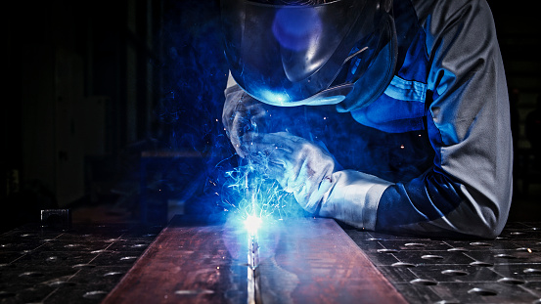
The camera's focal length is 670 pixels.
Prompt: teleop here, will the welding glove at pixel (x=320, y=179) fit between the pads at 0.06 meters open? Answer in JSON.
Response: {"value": false}

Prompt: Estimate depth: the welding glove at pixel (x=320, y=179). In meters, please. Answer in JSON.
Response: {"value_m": 1.29}

